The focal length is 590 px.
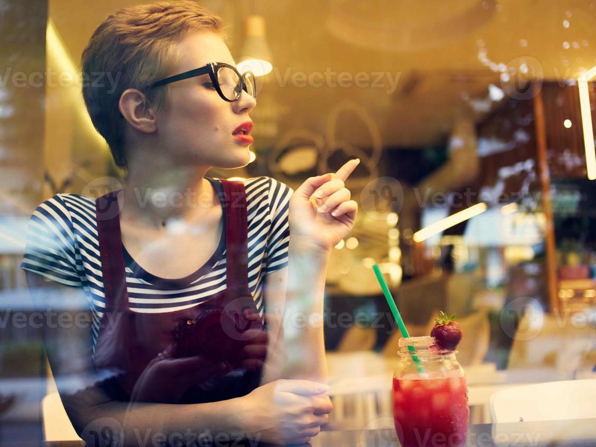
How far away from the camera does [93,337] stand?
1.03 m

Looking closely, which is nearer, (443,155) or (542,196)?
(542,196)

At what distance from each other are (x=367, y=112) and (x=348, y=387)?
2114mm

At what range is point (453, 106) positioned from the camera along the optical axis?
468cm

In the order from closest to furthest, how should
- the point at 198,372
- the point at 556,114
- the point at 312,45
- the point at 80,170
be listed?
the point at 198,372 → the point at 80,170 → the point at 556,114 → the point at 312,45

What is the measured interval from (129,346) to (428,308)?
3248 mm

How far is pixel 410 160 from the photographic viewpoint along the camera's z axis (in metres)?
4.80

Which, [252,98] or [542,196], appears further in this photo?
[542,196]

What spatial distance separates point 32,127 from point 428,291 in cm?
370

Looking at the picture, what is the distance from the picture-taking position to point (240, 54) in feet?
4.16

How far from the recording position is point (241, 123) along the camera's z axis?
1.06 m

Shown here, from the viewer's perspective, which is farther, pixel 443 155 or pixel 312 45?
pixel 443 155

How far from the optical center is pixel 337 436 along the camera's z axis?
3.04ft

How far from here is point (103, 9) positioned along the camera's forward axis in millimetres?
1201

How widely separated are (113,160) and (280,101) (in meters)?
2.63

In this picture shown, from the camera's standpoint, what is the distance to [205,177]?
1.07 metres

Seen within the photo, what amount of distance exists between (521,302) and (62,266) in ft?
10.8

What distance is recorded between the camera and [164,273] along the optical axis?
1.03 metres

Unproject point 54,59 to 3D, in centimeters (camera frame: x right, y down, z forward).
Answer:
(-55, -37, 132)

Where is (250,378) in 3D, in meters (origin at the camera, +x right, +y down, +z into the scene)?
(-0.08, 0.27, 1.04)

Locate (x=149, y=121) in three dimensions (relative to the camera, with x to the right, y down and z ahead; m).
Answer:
(-0.27, -0.18, 1.06)

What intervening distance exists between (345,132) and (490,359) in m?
1.25

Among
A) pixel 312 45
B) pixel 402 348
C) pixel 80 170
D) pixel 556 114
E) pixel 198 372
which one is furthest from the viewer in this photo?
pixel 312 45
